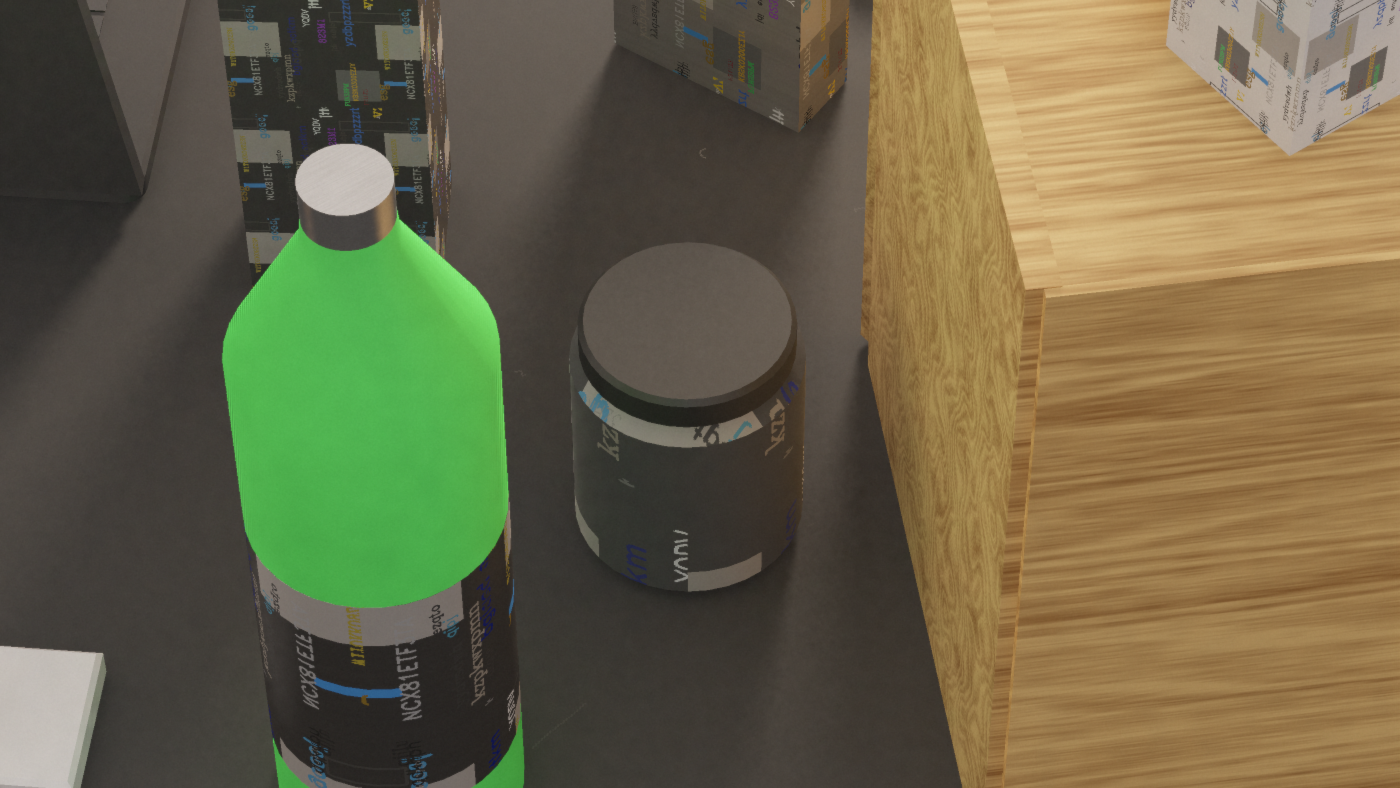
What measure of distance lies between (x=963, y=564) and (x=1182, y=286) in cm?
21.3

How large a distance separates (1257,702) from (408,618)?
0.29 m

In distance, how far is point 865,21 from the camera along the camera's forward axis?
1.80 metres

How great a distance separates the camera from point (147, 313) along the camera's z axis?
66.95 inches

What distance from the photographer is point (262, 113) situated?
1625mm

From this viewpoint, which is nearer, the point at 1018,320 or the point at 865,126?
the point at 1018,320

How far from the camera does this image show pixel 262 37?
5.232ft

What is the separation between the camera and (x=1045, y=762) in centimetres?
148.4

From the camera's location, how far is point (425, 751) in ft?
4.84

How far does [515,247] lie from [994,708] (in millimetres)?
353

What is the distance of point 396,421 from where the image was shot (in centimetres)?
135.0

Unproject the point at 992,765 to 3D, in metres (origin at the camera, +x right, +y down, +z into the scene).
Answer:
(0.100, 0.127, 1.487)

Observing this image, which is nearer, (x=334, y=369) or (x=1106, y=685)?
(x=334, y=369)

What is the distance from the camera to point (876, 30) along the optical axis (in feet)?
5.12

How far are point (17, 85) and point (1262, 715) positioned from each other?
532 mm

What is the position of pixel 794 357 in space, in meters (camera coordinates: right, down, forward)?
(0.034, -0.013, 1.555)

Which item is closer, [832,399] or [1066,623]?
[1066,623]
